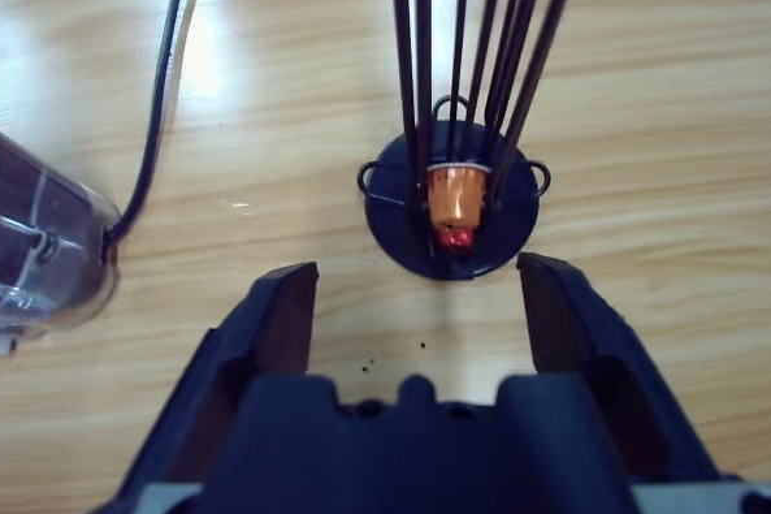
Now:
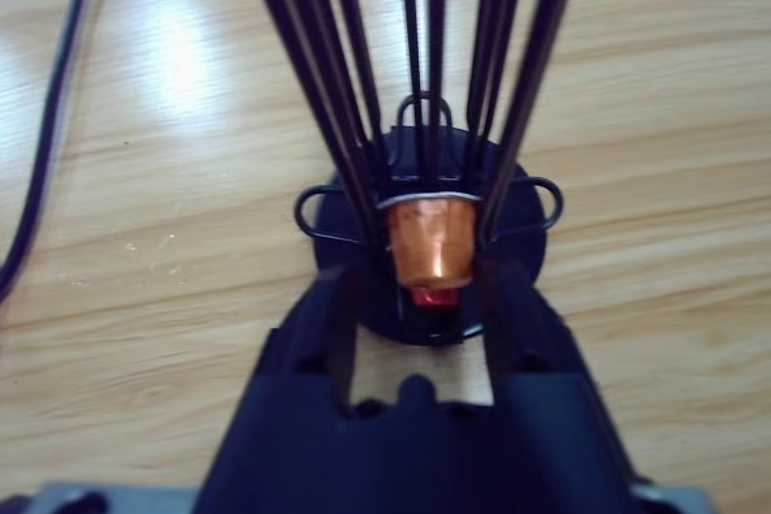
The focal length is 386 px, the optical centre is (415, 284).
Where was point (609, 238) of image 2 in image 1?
[584, 209]
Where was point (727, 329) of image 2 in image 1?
[668, 278]
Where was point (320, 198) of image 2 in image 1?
[373, 170]
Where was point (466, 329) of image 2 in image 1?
[476, 269]
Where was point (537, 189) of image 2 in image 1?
[533, 169]
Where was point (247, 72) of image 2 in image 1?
[313, 73]
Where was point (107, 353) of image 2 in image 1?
[209, 278]
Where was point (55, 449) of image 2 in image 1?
[169, 345]
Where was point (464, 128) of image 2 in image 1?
[482, 123]
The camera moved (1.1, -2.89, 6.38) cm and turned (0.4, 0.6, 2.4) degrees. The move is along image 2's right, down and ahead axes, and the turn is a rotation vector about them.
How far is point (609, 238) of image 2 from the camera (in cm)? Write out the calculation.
In image 1: (584, 209)
Lens distortion: small
With the camera's turn undone = (584, 209) rotated by (-0.4, -0.6, -2.4) degrees = (576, 205)
Disparity in x = 576 − 609 = -33 px
Pixels from centre = 576 − 415 = 161 px
Depth = (focal length × move right − pixels from centre × move ahead) / disparity = (386 × 1.1 − 161 × 6.38) / (-33) = (424.6 − 1027.18) / (-33) = -602.58 / (-33) = 18.3 cm
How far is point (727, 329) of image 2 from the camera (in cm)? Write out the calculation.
In image 1: (668, 278)
Lens distortion: small
With the camera's turn undone = (668, 278) rotated by (-0.4, -0.6, -2.4) degrees = (662, 270)
Disparity in x = 662 − 727 = -65 px
Pixels from centre = 662 − 415 = 247 px
Depth = (focal length × move right − pixels from centre × move ahead) / disparity = (386 × 1.1 − 247 × 6.38) / (-65) = (424.6 − 1575.86) / (-65) = -1151.26 / (-65) = 17.7 cm
